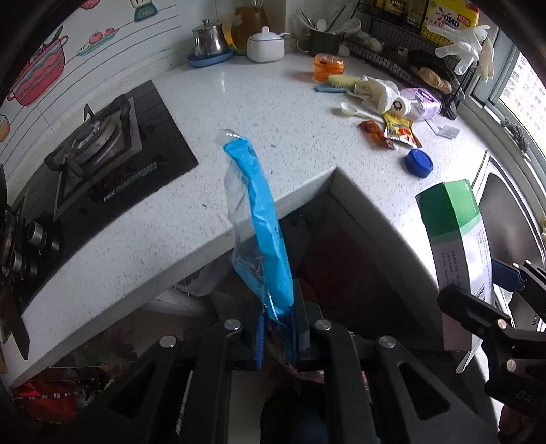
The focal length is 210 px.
Prompt: checking depth order, the spot at pixel (317, 354) or the spot at pixel (403, 213) nearer the camera?
[A] the spot at pixel (403, 213) [B] the spot at pixel (317, 354)
Response: [B]

Prompt: In this image, is the spot at pixel (276, 97) over 40 cm away from the camera?
[A] Yes [B] No
Response: [B]

Prompt: The spot at pixel (397, 128) and the spot at pixel (375, 361): which one is nearer to the camera?
[A] the spot at pixel (375, 361) [B] the spot at pixel (397, 128)
Response: [A]

Prompt: How far does the camera sit from the spot at pixel (198, 248)?
[A] 9.2 cm [B] 42.8 cm [C] 4.3 cm [D] 19.8 cm
Response: [D]

